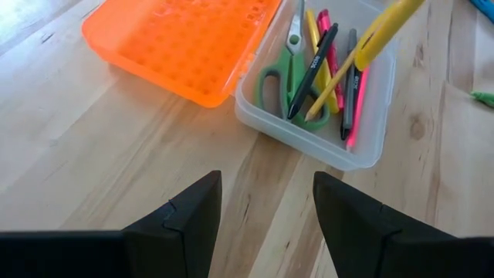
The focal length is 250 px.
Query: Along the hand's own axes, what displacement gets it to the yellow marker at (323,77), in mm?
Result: right by 66 millimeters, up by 29 millimeters, forward by 170 millimeters
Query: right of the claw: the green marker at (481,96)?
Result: yes
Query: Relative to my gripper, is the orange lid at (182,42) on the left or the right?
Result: left
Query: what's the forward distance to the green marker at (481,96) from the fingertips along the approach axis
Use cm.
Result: 22.2 centimeters
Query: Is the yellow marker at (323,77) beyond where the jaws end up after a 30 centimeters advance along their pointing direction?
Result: no
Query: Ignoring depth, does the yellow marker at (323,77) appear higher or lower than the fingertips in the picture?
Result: higher
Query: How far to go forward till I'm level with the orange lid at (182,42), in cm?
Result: 17.2 centimeters
